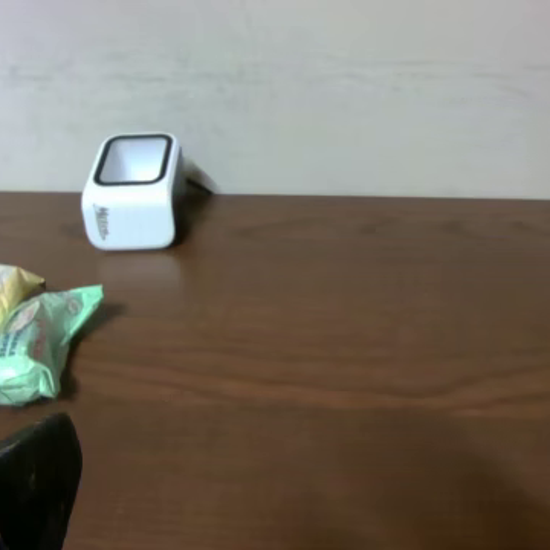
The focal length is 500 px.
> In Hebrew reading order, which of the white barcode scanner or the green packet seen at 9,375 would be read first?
The white barcode scanner
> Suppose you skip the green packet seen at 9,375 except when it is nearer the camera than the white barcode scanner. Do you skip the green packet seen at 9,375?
No
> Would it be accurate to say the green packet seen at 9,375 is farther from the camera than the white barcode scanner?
No
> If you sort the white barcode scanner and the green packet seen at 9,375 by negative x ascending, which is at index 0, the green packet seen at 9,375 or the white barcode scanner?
The white barcode scanner
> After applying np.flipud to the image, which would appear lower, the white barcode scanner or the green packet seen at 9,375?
The white barcode scanner
